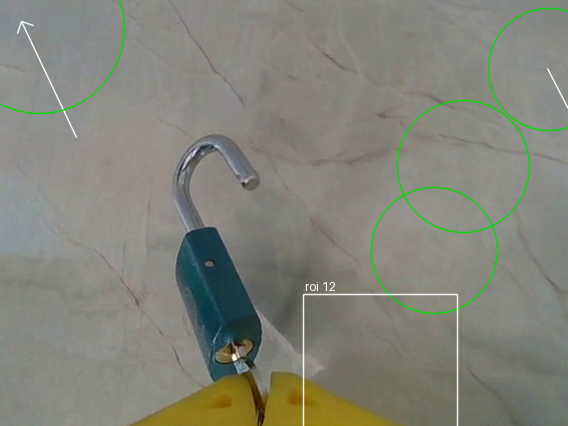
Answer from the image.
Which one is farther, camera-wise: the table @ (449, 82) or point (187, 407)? The farther one is the table @ (449, 82).
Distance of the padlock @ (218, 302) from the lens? Estimated at 3.7 in.
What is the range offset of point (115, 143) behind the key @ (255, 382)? The gap is 2.6 in.
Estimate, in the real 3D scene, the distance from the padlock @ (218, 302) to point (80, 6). Looks like 5.2 in.
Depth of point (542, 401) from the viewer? It's roughly 3.5 in from the lens.
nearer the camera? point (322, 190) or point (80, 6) Point (322, 190) is nearer.
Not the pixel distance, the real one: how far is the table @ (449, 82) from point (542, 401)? It's about 2.5 in.
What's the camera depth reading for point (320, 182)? Close to 4.5 in.
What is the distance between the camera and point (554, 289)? About 3.5 in from the camera.
